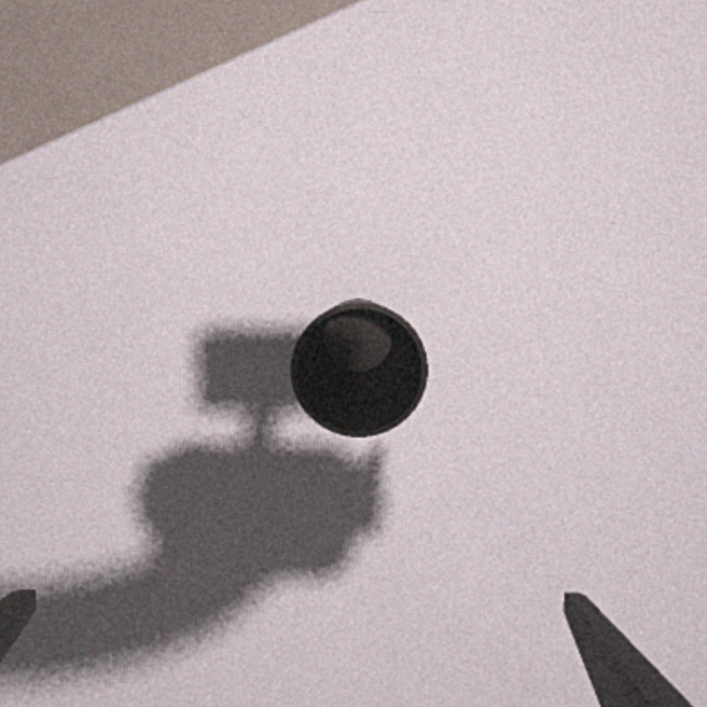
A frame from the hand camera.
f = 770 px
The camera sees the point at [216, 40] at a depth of one thousand two hundred ten millimetres.
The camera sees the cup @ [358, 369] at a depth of four hundred seventy-six millimetres.
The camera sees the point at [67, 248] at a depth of four hundred sixty-five millimetres.
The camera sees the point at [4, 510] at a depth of four hundred ninety-seven millimetres.
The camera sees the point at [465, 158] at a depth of four hundred fifty-five millimetres.
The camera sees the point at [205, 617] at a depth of five hundred eleven millimetres.
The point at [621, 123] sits four hundred fifty-one millimetres from the camera.
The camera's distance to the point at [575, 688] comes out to five hundred twenty-two millimetres.
